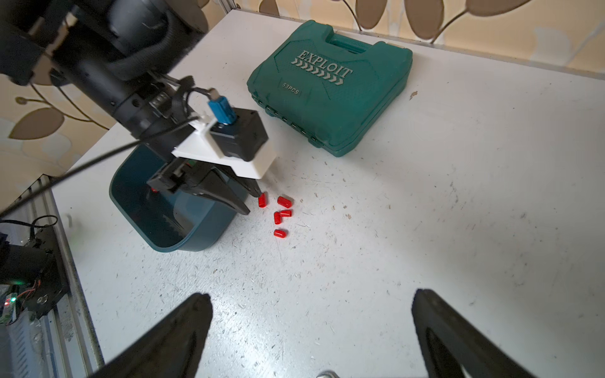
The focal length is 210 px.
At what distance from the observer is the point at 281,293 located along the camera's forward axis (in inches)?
11.19

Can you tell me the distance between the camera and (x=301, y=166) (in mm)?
356

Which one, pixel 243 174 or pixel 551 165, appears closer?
pixel 243 174

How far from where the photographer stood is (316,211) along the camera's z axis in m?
0.317

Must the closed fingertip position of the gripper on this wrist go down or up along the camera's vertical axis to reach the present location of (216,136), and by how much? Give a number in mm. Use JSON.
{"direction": "up", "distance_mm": 92}

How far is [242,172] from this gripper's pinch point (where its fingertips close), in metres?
0.149

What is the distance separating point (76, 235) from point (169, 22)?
519 mm

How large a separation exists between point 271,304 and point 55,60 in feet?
0.996

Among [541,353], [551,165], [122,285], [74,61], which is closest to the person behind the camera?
[74,61]

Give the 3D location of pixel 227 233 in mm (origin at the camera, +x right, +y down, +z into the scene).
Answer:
(-128, 73, 343)

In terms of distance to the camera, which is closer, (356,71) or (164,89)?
(164,89)

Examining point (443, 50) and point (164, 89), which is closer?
point (164, 89)

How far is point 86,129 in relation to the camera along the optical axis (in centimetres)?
59.1

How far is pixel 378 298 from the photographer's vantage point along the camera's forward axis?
0.252 meters

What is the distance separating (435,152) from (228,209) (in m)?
0.314

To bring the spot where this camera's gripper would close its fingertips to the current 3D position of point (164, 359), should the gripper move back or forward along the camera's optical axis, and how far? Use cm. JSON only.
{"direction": "back", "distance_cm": 2.8}

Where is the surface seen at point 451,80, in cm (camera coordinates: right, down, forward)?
(23.5, -16.0, 34.4)

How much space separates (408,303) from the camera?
0.241 m

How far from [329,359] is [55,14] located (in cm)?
36.3

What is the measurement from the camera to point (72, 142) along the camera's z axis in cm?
58.3

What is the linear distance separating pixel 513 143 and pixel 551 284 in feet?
0.530

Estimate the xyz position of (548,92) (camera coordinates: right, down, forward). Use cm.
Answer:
(33.6, -12.1, 29.4)

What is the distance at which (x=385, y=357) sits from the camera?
22.8cm

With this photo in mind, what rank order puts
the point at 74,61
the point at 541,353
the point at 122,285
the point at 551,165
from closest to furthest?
the point at 74,61 → the point at 541,353 → the point at 551,165 → the point at 122,285

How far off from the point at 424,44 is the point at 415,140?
0.223 m

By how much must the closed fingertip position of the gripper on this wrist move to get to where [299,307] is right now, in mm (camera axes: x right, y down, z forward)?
(-10, 95, 176)

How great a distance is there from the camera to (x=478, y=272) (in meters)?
0.235
